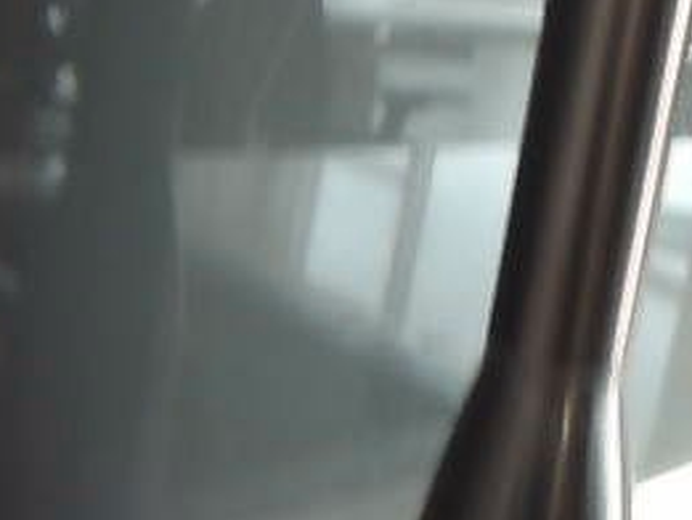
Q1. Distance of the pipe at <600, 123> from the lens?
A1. approx. 7.2 in

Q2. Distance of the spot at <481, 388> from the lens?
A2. approx. 7.8 in

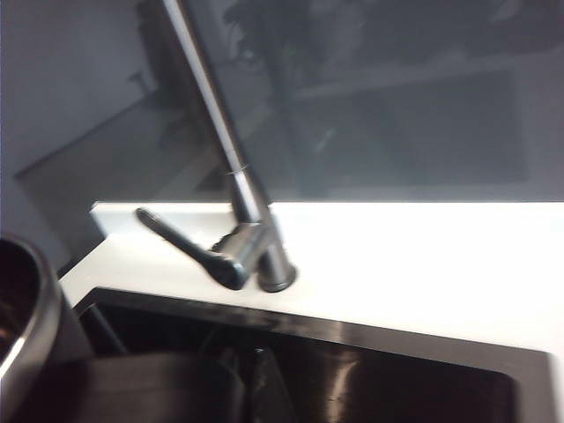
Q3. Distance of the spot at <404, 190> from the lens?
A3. approx. 15.9 in

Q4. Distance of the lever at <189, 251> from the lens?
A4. approx. 13.8 in

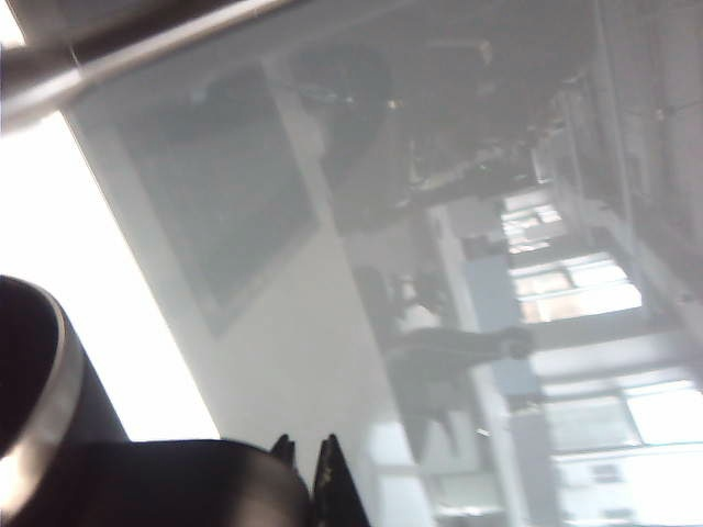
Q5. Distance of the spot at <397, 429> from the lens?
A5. approx. 15.2 in

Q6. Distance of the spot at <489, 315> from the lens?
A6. approx. 13.3 in

